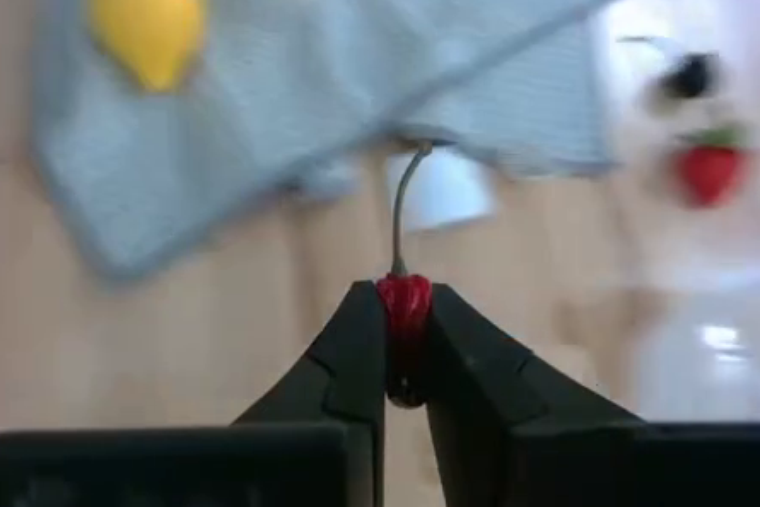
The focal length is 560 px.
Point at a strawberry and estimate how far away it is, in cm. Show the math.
Pixel: (711, 163)
Opposite edges: (703, 132), (724, 199)
Apparent span = sqrt((724 - 703)^2 + (199 - 132)^2) = 70 px
Actual span: about 3.8 cm
Depth = focal length * actual span / apparent span = 560 * 3.8 / 70 = 30.4 cm
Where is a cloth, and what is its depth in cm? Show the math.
Pixel: (426, 45)
Opposite edges: (35, 93), (595, 93)
Apparent span = 595 - 35 = 560 px
Actual span: about 27.5 cm
Depth = focal length * actual span / apparent span = 560 * 27.5 / 560 = 27.5 cm
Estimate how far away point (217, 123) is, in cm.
23.3
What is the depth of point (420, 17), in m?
0.278
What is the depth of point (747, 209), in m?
0.332
